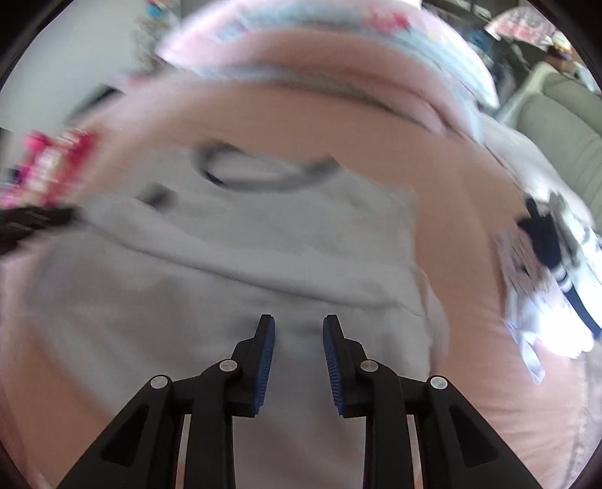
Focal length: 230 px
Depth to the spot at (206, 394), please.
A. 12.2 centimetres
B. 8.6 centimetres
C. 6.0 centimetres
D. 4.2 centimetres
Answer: C
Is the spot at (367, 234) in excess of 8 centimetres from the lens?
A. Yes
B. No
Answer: A
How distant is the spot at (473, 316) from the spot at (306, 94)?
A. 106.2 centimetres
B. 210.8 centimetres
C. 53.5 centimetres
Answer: C
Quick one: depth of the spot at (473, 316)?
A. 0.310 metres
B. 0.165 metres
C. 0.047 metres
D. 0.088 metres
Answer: B
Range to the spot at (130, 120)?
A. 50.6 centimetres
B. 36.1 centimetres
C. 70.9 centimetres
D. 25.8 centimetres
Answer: B
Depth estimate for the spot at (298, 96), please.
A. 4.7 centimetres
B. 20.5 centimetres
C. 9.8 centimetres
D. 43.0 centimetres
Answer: D
